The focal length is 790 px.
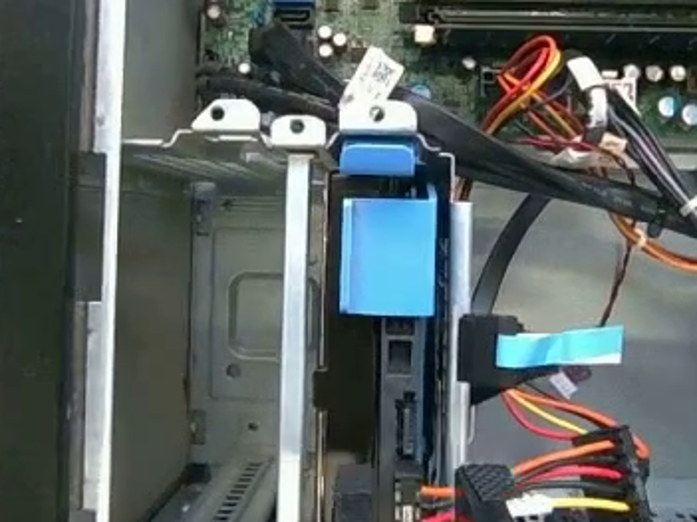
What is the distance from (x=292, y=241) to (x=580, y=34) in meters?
0.159

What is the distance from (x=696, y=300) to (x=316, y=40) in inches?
7.50

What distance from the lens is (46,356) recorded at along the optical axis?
0.166m

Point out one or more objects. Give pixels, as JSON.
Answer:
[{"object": "red-yellow-orange disk wire", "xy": [582, 465]}]

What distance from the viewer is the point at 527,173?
0.822ft

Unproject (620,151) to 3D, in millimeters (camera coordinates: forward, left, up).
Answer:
(263, -92, 37)

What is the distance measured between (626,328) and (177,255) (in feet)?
0.612

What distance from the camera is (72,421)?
0.555 feet

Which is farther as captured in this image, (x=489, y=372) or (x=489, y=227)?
(x=489, y=227)

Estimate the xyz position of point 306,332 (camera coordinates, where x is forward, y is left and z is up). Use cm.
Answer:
(18.3, 0.9, -1.6)

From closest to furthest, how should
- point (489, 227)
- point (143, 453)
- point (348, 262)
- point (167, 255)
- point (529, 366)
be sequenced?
point (529, 366) → point (348, 262) → point (143, 453) → point (167, 255) → point (489, 227)

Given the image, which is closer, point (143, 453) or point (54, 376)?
point (54, 376)

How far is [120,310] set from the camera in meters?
0.242

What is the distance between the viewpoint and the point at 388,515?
183 millimetres

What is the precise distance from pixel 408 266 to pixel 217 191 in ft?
0.569

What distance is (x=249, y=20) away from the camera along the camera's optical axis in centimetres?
31.5

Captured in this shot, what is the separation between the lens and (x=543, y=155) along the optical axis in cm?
26.6

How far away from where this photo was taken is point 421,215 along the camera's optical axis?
17.7 cm
